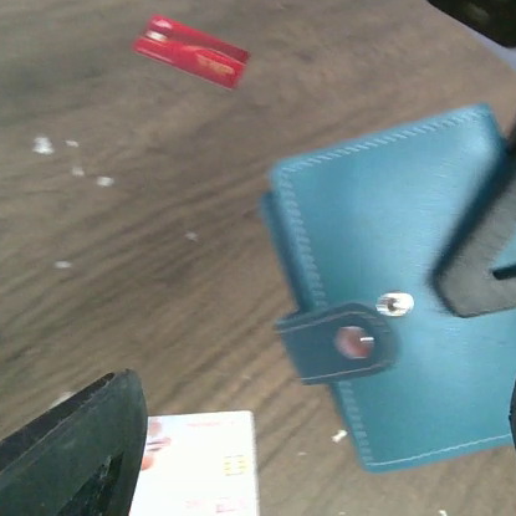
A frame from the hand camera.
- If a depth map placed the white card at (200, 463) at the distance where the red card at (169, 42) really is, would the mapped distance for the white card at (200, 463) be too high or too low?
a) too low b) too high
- b
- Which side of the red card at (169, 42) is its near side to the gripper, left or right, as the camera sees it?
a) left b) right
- b
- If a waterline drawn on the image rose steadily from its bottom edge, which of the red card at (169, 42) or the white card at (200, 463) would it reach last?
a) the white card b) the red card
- b
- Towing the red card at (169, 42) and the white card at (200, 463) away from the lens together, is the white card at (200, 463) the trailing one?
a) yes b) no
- a
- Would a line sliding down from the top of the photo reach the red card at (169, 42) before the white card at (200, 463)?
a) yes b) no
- a
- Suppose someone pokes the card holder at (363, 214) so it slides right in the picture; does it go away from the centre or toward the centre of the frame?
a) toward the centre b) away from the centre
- b
